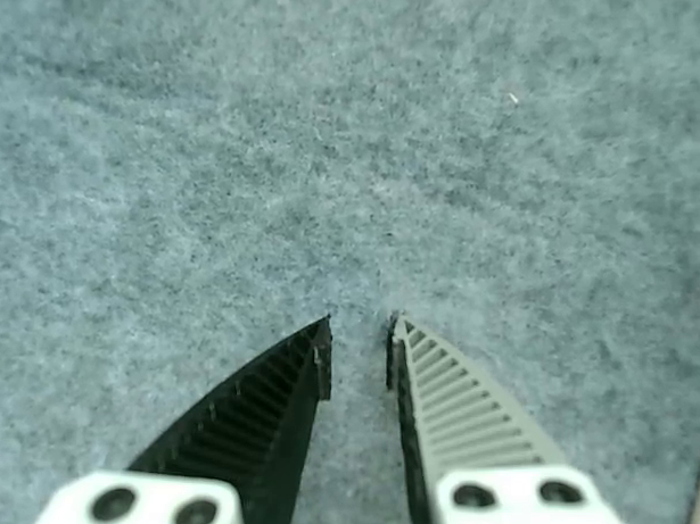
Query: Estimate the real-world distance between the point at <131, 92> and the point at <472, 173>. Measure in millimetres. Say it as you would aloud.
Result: eighty-three millimetres
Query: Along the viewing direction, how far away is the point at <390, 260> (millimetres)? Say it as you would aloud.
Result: one hundred twenty-five millimetres
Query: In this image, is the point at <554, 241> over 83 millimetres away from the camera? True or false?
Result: true
